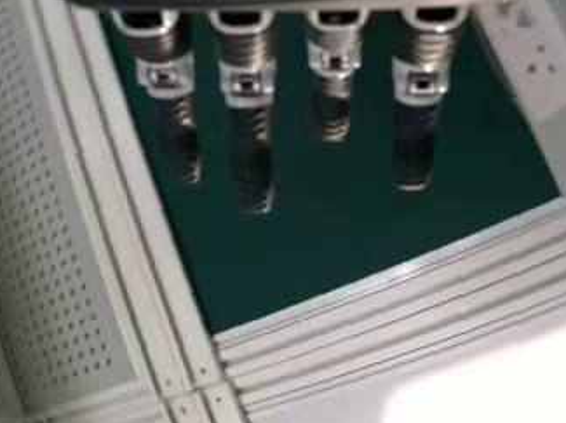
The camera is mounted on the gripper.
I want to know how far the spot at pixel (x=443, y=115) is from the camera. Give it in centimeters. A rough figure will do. 73 centimeters.
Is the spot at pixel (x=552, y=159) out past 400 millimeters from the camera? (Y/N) Y.
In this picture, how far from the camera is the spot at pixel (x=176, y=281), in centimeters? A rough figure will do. 86 centimeters.
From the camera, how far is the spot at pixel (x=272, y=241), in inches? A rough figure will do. 32 inches.
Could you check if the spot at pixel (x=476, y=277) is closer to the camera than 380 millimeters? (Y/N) N.
